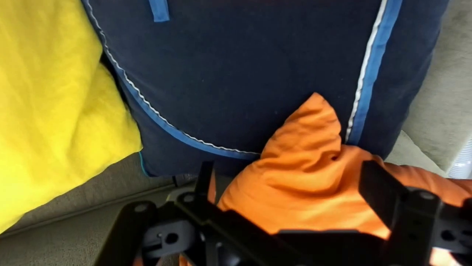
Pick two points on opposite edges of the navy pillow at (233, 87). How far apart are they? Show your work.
True span ≈ 33.9 cm
Edge pixels: (121, 87), (419, 87)
Apparent span = 419 − 121 = 298 px
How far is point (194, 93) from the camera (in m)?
0.28
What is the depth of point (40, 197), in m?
0.29
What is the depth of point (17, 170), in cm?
25.6
